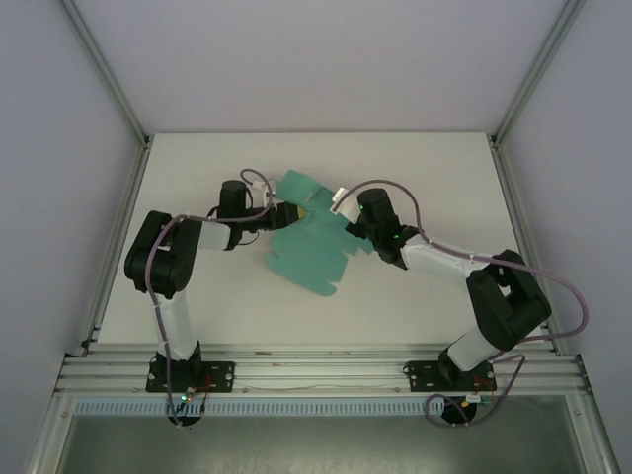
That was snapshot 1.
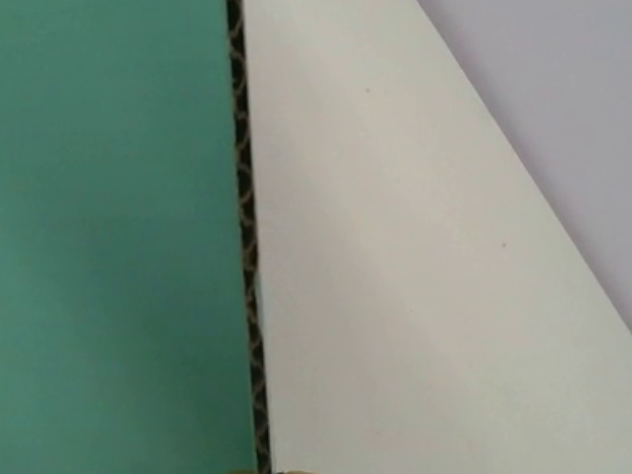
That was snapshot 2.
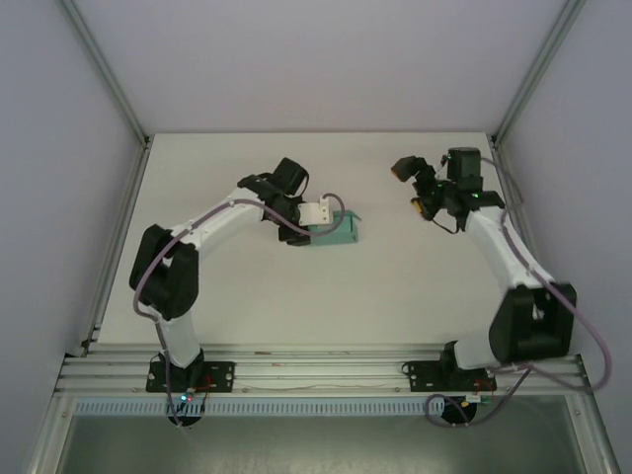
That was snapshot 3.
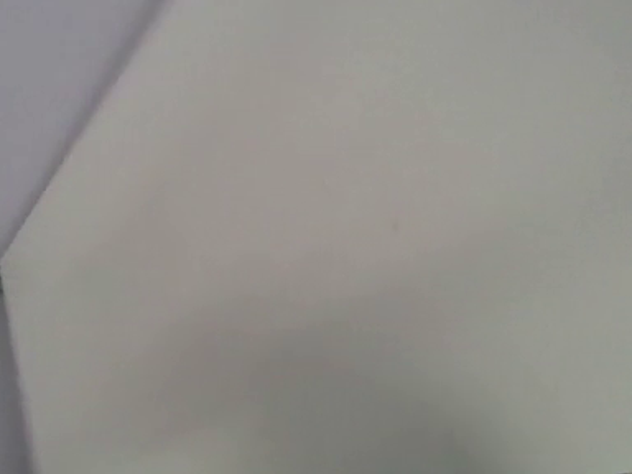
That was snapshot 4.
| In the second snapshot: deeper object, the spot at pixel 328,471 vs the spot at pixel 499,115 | the spot at pixel 499,115 |
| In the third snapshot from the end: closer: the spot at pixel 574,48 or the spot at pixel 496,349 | the spot at pixel 496,349 |
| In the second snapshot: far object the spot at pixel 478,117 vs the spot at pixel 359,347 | the spot at pixel 478,117 |
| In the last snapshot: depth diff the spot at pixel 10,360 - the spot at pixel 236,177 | 34.7 centimetres |
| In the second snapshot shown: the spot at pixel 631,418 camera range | 43.7 centimetres |
